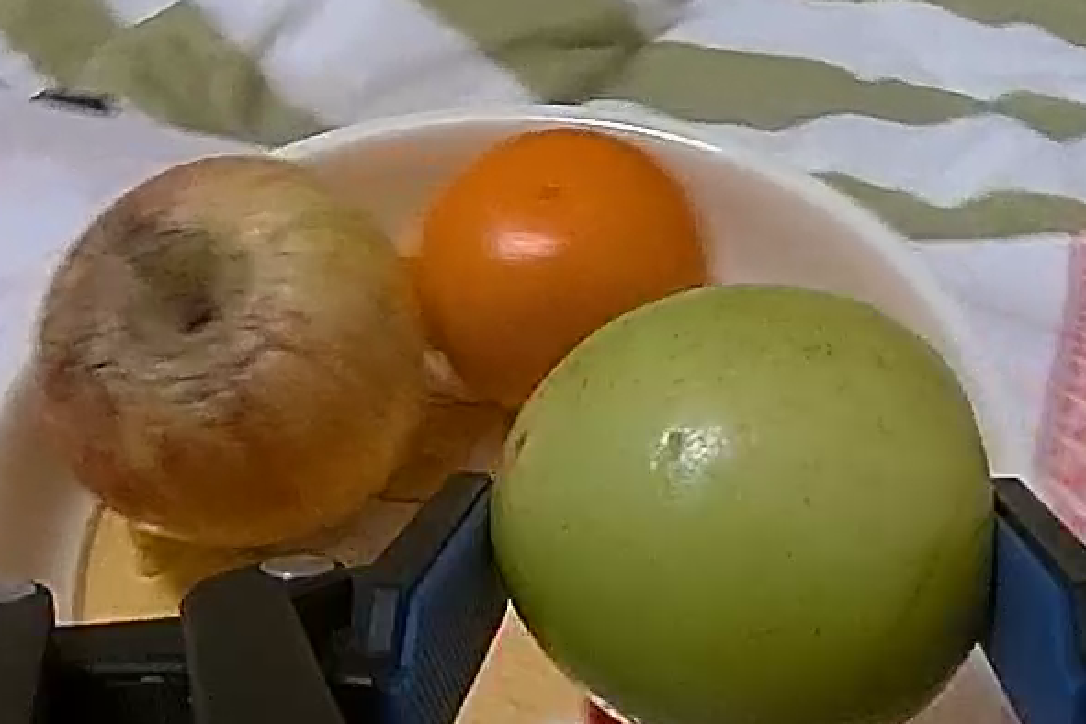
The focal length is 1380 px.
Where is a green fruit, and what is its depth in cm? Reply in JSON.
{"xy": [746, 513], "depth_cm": 11.4}
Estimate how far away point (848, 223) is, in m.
0.277
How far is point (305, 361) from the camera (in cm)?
21.5
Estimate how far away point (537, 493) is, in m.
0.123
